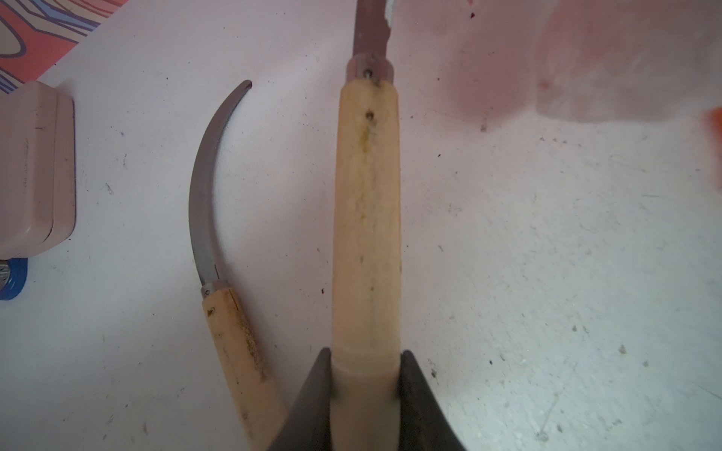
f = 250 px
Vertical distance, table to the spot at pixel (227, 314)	1.9 centimetres
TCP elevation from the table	6.0 centimetres
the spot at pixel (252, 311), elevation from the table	0.0 centimetres
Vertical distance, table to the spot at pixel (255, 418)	2.3 centimetres
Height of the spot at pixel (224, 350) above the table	2.2 centimetres
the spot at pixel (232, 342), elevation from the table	2.1 centimetres
